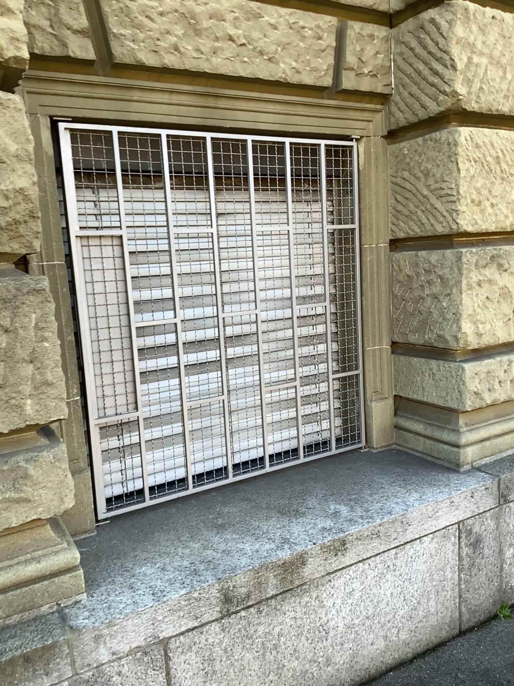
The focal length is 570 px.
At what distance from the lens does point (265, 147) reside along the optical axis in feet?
8.40

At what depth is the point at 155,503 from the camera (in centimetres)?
234

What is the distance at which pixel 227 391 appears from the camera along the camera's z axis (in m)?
2.59

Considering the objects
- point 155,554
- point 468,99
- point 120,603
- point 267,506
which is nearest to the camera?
point 120,603

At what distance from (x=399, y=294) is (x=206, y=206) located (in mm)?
1008

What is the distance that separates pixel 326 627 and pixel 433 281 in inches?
59.0

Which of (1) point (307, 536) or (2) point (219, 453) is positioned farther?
(2) point (219, 453)

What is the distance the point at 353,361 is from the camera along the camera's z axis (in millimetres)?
2980

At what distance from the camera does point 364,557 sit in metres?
2.13

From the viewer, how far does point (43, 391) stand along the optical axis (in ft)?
5.30

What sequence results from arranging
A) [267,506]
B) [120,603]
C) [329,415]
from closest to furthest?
[120,603]
[267,506]
[329,415]

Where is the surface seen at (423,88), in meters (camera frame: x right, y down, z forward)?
(0.73, -1.07, 2.46)

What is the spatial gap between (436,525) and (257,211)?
157 centimetres

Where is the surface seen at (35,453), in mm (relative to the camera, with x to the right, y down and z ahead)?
(-637, 338, 1637)

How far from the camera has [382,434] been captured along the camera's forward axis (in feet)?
9.48

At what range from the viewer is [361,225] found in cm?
280

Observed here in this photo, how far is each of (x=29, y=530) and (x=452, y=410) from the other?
1816 mm

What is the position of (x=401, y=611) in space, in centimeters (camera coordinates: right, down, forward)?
(58, 109, 226)

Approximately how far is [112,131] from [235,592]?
1.70m

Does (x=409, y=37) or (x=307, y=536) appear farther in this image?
(x=409, y=37)

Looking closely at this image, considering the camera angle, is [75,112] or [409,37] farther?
[409,37]

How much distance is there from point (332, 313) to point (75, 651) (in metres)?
1.87

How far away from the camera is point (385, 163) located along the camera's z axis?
2.72 meters
